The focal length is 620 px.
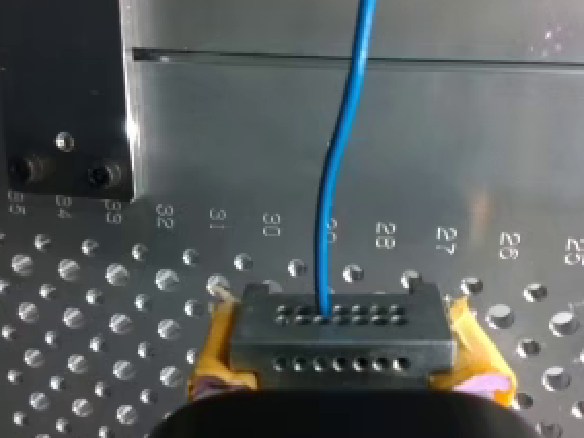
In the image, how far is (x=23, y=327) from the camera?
0.839 feet

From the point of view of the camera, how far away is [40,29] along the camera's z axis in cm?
21.5

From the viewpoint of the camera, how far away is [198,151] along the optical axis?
0.22 m

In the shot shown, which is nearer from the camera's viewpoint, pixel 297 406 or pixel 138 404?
pixel 297 406

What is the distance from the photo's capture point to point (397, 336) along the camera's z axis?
105 mm

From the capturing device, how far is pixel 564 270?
193mm

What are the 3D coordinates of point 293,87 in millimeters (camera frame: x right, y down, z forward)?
(0, -42, 201)

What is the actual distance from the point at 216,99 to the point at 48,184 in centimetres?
7.0

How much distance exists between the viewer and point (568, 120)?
7.14 inches

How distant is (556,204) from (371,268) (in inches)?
2.47

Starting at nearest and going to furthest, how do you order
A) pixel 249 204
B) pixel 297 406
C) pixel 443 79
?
pixel 297 406 < pixel 443 79 < pixel 249 204

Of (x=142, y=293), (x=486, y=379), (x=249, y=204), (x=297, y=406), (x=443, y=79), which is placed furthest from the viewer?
(x=142, y=293)

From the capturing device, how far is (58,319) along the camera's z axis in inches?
9.84

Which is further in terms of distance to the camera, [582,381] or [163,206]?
[163,206]

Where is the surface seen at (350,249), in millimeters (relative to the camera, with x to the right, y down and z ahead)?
(20, 11, 210)

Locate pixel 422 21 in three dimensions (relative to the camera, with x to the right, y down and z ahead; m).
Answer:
(0.039, -0.059, 0.185)

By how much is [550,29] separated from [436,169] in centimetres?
5.1

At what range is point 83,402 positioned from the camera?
0.26m

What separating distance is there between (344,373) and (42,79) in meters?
0.17

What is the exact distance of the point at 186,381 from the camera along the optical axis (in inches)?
9.52

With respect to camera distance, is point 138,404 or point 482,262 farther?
point 138,404

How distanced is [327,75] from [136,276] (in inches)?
4.09

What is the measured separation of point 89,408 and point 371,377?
0.621 ft
